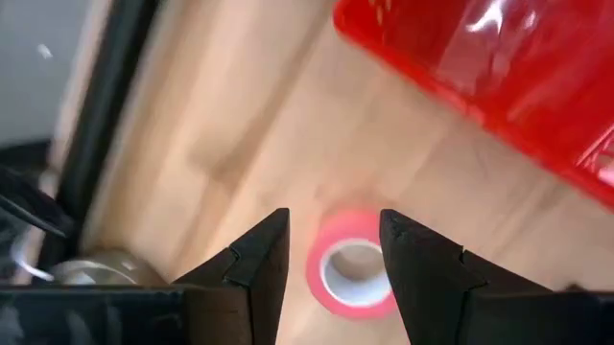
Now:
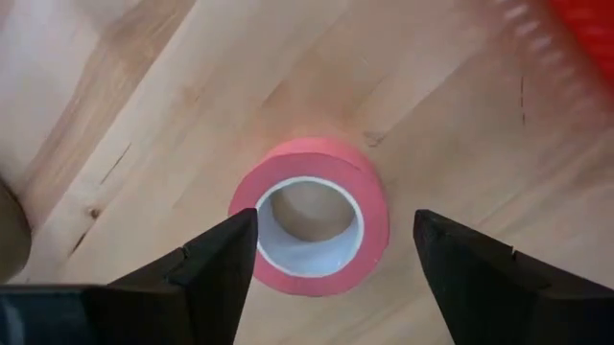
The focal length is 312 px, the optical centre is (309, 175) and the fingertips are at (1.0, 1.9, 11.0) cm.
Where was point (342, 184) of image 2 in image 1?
[373, 240]
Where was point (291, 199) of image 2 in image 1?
[345, 256]
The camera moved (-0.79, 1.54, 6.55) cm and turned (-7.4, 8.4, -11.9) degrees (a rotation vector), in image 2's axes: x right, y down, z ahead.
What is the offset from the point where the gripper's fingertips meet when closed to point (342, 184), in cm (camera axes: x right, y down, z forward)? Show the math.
Match in image 1: (373, 240)
Lens distortion: small
With the camera's turn undone = (373, 240) rotated by (7.4, -8.4, 11.9) degrees = (316, 205)
Shift in x = 316 - 342 = -26 px
Pixels from centre = 316 - 309 = 7 px
Depth = (focal length * move right - pixels from centre * move ahead) / shift = (312 * (-0.79) - 7 * 6.55) / (-26) = (-246.48 - 45.85) / (-26) = -292.33 / (-26) = 11.2 cm
Right of the camera = (x - centre x) * depth / focal length = (342 - 309) * 11.2 / 312 = 1.2 cm
Down from the camera = (y - centre y) * depth / focal length = (184 - 175) * 11.2 / 312 = 0.3 cm
Offset = (right, down, depth) - fingertips = (1.2, 0.3, 11.2) - (1.0, 1.9, 11.0) = (0.2, -1.6, 0.2) cm
Between the fingers? maybe
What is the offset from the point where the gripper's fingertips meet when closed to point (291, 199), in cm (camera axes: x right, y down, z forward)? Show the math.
Match in image 1: (345, 256)
Lens distortion: small
With the camera's turn undone = (345, 256) rotated by (7.4, -8.4, 11.9) degrees = (286, 215)
Shift in y = 215 - 199 = 16 px
Pixels from centre = 215 - 175 = 40 px
Depth = (focal length * move down - pixels from centre * move ahead) / shift = (312 * 1.54 - 40 * 6.55) / 16 = (480.48 - 262) / 16 = 218.48 / 16 = 13.7 cm
Right of the camera = (x - centre x) * depth / focal length = (291 - 309) * 13.7 / 312 = -0.8 cm
Down from the camera = (y - centre y) * depth / focal length = (199 - 175) * 13.7 / 312 = 1.1 cm
Offset = (right, down, depth) - fingertips = (-0.8, 1.1, 13.7) - (1.0, 1.9, 11.0) = (-1.8, -0.8, 2.7) cm
Between the fingers? no
